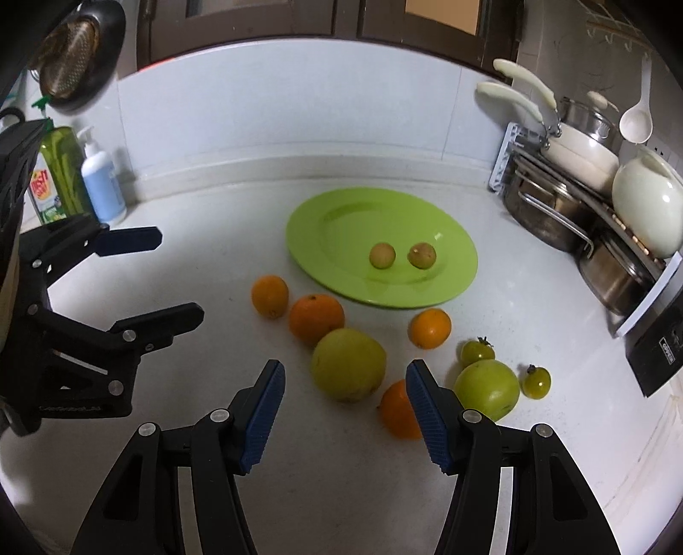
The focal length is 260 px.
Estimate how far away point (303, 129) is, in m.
0.366
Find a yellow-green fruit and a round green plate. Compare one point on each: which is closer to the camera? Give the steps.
Yellow-green fruit: pixel (349, 363), depth: about 15.3 cm
Round green plate: pixel (333, 232), depth: about 30.6 cm
Depths: 15.3 < 30.6
Closer: yellow-green fruit
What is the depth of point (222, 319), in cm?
21.4
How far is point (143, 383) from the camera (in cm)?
16.1
